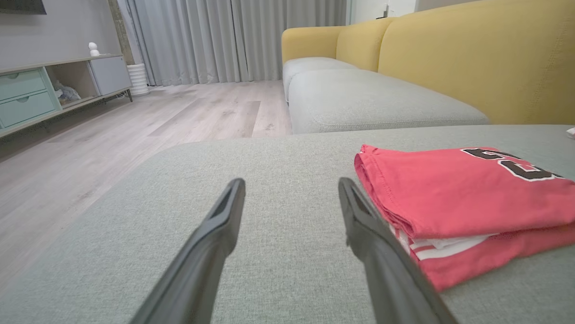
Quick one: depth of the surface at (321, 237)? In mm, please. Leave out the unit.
220
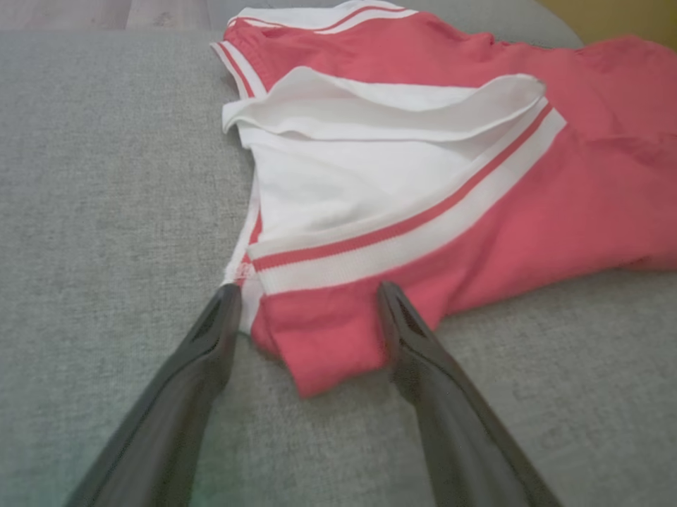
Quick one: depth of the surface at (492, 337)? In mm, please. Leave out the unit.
110
